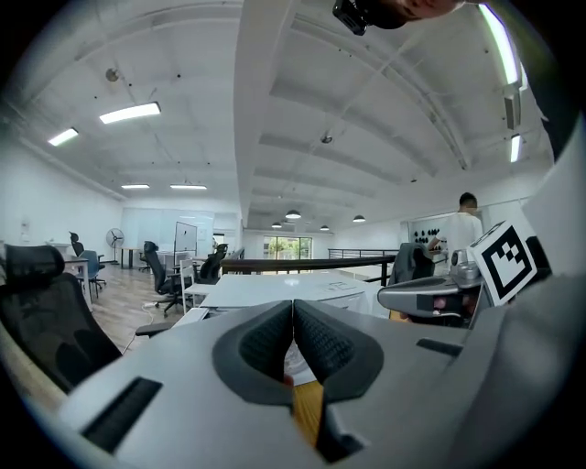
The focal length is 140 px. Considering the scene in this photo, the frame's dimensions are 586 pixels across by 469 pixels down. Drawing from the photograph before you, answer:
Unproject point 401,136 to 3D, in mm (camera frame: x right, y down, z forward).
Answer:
(2935, -2656, 2731)

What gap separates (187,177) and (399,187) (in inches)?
381.41

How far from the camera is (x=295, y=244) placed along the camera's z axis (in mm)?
7220

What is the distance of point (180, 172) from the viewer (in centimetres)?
470.1

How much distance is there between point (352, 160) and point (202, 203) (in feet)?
21.513

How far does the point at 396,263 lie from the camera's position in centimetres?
140.9

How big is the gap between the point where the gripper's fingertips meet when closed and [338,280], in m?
0.440

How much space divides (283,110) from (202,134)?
92.73 inches

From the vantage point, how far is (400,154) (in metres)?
3.517

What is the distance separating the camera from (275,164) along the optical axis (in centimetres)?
468.9

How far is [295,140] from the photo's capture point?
355.1 centimetres

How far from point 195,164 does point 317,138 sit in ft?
14.685

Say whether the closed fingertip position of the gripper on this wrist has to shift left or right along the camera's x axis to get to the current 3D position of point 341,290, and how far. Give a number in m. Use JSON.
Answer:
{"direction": "right", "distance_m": 0.133}

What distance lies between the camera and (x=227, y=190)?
602.3 centimetres

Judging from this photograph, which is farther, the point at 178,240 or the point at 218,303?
the point at 178,240

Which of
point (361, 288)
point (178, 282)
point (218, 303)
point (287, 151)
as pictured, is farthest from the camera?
point (287, 151)

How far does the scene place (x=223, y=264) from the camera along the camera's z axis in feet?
3.144

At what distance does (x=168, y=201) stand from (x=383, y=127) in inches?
332.08

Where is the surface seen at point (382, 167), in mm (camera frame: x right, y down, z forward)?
(3329, -2494, 4396)

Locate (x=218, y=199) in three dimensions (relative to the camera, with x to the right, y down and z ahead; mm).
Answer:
(-3550, -1622, 5988)

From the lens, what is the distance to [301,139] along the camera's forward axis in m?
3.513

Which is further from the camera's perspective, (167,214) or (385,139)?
(167,214)

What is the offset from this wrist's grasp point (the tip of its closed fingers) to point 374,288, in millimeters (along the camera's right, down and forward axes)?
(231, 109, 253)

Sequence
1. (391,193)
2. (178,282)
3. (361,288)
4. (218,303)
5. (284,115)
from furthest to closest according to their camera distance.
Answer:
(391,193) → (284,115) → (178,282) → (361,288) → (218,303)

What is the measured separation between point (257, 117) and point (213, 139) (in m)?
3.461

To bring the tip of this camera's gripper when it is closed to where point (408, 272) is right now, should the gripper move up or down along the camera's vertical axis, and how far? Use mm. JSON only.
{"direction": "down", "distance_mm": 390}

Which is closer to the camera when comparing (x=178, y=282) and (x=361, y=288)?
(x=361, y=288)
